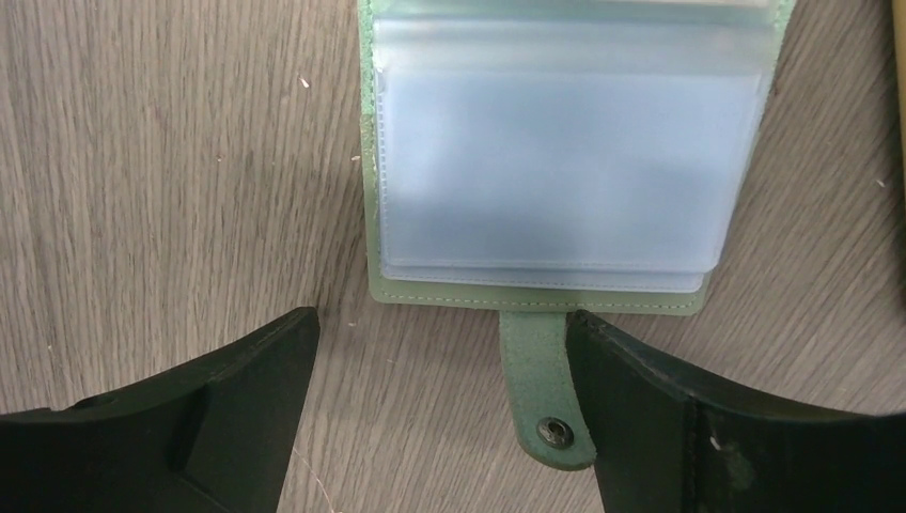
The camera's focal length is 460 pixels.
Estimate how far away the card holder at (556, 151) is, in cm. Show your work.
Real size ≈ 9.6 cm
Opposite edges: (377, 146), (752, 146)
Size in pixels = 752 - 377 = 375 px
Distance = focal length · real size / size in pixels = 460 · 9.6 / 375 = 11.8 cm
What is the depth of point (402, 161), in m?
0.12
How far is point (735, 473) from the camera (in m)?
0.06
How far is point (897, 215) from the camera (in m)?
0.13
